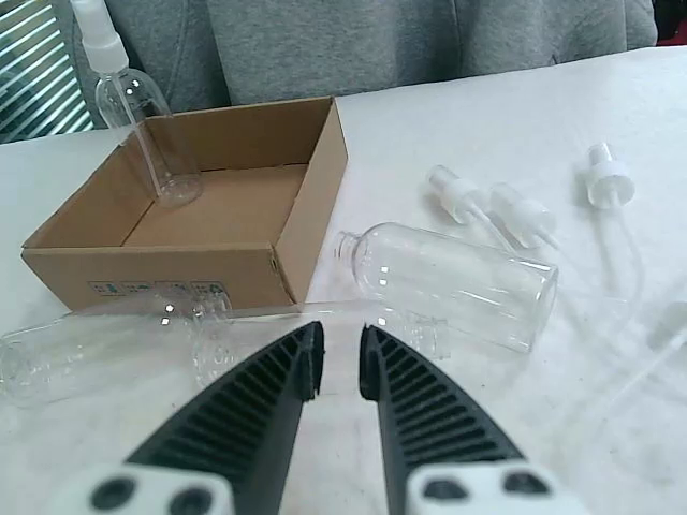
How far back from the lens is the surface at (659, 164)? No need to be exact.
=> Approximately 32 centimeters.
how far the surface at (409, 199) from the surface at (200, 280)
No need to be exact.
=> Just about 16 centimeters.
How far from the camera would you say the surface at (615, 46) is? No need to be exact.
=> It's roughly 50 centimeters from the lens.
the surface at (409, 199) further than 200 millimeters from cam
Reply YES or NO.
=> YES
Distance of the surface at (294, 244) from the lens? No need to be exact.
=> About 27 centimeters.
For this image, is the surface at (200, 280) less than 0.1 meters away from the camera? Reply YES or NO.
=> NO
